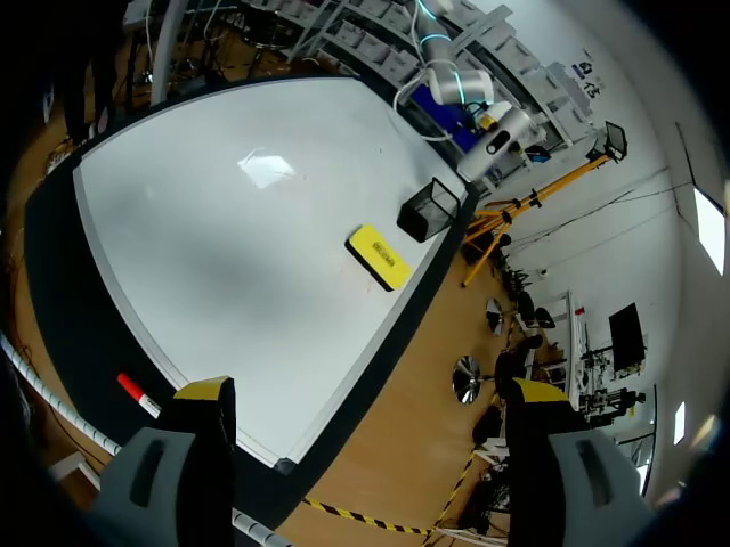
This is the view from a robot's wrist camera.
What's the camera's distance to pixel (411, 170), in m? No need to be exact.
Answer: 0.57 metres
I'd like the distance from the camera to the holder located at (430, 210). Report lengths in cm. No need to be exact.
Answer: 41 centimetres
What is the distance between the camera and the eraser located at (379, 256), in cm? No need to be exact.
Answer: 37 centimetres
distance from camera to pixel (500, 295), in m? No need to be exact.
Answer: 2.32 metres
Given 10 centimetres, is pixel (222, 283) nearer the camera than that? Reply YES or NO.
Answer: NO
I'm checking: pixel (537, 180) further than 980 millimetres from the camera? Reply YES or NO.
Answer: YES
